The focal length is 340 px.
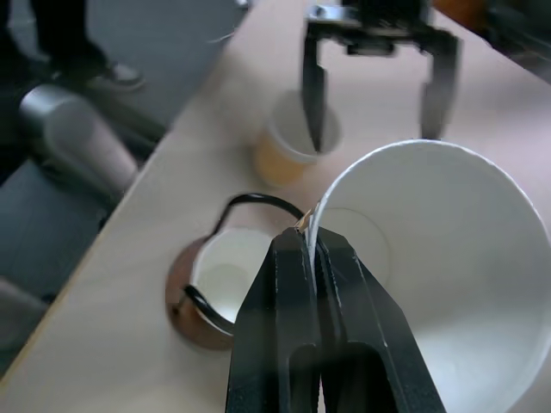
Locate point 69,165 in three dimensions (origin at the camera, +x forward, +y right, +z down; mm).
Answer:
(446, -269, -57)

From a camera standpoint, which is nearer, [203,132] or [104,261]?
[104,261]

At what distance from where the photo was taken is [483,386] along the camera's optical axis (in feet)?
0.32

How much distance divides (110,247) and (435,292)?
0.26 metres

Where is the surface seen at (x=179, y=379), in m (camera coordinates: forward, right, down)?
(0.275, -0.076, 0.139)

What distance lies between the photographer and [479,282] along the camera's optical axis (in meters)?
0.12

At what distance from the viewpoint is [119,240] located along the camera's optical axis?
300 millimetres

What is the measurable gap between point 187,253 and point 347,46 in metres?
0.21

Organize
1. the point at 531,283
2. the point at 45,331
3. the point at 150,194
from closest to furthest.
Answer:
the point at 531,283 → the point at 45,331 → the point at 150,194

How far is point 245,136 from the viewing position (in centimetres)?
38.5

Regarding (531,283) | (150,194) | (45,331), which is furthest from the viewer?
(150,194)

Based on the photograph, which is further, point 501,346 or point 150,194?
point 150,194

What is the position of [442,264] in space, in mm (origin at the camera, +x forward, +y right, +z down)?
(129, 64, 21)

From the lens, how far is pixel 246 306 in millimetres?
66

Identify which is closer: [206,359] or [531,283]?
[531,283]

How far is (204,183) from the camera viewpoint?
347 millimetres

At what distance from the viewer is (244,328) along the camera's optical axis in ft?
0.20

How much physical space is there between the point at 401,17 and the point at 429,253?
0.14m

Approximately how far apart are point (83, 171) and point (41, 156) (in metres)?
0.05

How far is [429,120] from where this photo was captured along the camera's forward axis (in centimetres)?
21.6

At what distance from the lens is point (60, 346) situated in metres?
0.26

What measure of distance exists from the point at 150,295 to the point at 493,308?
0.845 feet

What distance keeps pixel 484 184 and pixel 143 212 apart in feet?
0.94
